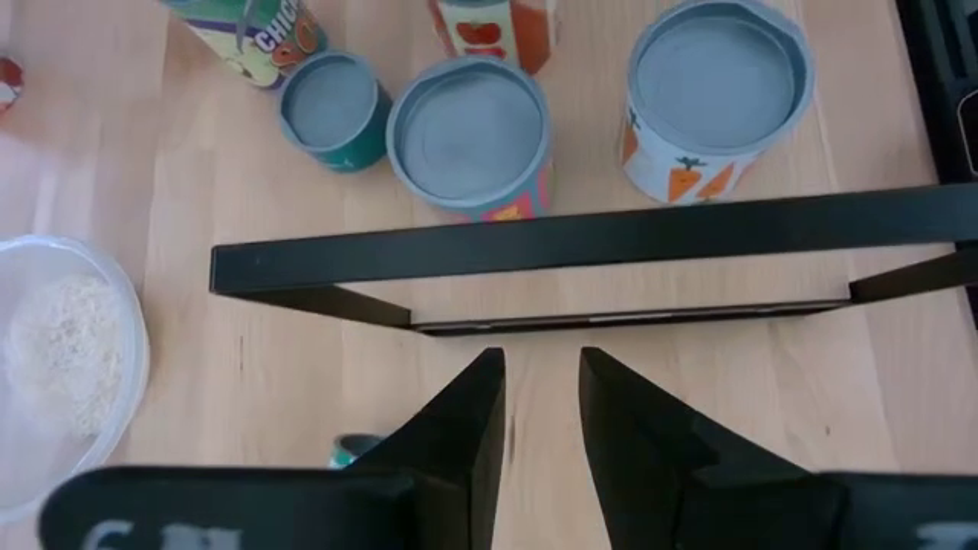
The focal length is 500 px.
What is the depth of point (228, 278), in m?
0.11
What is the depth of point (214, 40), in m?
0.28
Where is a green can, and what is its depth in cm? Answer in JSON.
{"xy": [263, 32], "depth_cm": 28.6}
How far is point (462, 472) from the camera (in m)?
0.06
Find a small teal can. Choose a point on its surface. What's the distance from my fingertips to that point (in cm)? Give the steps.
Where the fingertips would meet: at (539, 366), depth ≈ 11.0 cm
Small teal can: at (333, 100), depth ≈ 29.4 cm
Forward = object depth - fingertip depth = 29.4 - 11.0 = 18.4 cm
Right of the fingertips ≈ -10.5 cm
Down from the fingertips ≈ -12.6 cm
Distance = √(forward² + right² + down²) = √(18.4² + (-10.5)² + (-12.6)²) = 24.6 cm
